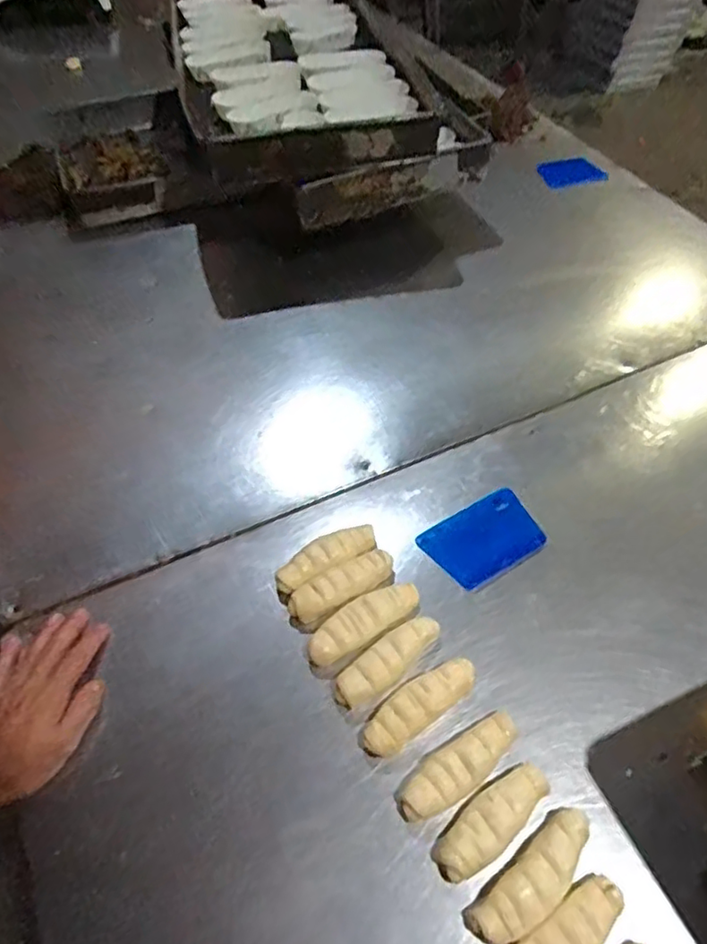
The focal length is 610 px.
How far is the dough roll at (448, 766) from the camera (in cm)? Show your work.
Edges: (398, 809), (515, 729)
Real size ≈ 12.4 cm
Size in pixels = sqrt((515 - 398)^2 + (809 - 729)^2) = 142 px
Depth = focal length * real size / size in pixels = 610 * 12.4 / 142 = 53.3 cm
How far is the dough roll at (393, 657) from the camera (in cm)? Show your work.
Edges: (340, 704), (435, 620)
Real size ≈ 11.9 cm
Size in pixels = sqrt((435 - 340)^2 + (704 - 620)^2) = 127 px
Depth = focal length * real size / size in pixels = 610 * 11.9 / 127 = 57.2 cm
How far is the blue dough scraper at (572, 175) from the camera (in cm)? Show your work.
Edges: (543, 181), (604, 170)
Real size ≈ 13.3 cm
Size in pixels = sqrt((604 - 543)^2 + (181 - 170)^2) = 62 px
Depth = focal length * real size / size in pixels = 610 * 13.3 / 62 = 130.9 cm
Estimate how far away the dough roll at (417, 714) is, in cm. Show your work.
Edges: (363, 750), (469, 661)
Real size ≈ 12.7 cm
Size in pixels = sqrt((469 - 363)^2 + (750 - 661)^2) = 138 px
Depth = focal length * real size / size in pixels = 610 * 12.7 / 138 = 56.1 cm
